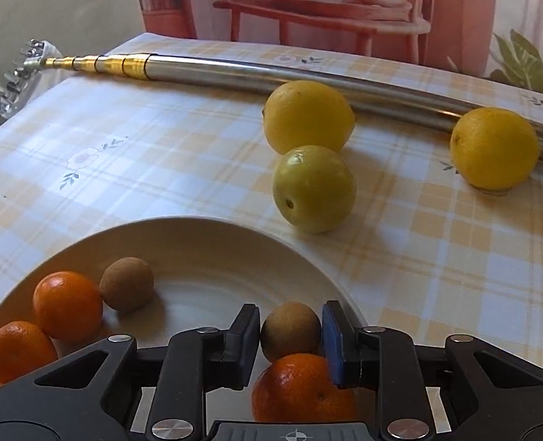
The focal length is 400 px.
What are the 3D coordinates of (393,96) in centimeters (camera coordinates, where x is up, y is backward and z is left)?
(9.5, -28.8, -9.3)

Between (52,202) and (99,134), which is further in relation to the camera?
(99,134)

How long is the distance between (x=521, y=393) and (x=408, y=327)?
12.6cm

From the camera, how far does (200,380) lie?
0.076 meters

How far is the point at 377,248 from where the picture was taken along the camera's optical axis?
219 mm

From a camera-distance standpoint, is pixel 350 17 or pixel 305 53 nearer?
pixel 305 53

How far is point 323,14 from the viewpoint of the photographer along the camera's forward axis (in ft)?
2.277

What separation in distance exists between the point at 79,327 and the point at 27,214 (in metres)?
0.155

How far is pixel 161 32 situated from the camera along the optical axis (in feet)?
3.034

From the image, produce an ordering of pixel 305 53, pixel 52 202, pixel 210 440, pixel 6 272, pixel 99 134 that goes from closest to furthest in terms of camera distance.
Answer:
1. pixel 210 440
2. pixel 6 272
3. pixel 52 202
4. pixel 99 134
5. pixel 305 53

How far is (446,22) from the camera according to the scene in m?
0.583

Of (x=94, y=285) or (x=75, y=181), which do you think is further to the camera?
(x=75, y=181)

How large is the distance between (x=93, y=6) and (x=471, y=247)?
4.176 ft

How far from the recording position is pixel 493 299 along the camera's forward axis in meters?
0.183

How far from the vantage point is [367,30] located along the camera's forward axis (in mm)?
670

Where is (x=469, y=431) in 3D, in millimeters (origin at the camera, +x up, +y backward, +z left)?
(-34, -51, -31)

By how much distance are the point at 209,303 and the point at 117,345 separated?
0.356ft

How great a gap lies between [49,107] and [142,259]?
0.324m

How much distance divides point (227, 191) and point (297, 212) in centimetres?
6.9

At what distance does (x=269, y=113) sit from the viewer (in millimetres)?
257

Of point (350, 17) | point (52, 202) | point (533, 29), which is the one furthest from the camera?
point (350, 17)

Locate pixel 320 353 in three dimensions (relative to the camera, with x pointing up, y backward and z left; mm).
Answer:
(-50, -143, -18)

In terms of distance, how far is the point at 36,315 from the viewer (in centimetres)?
16.8
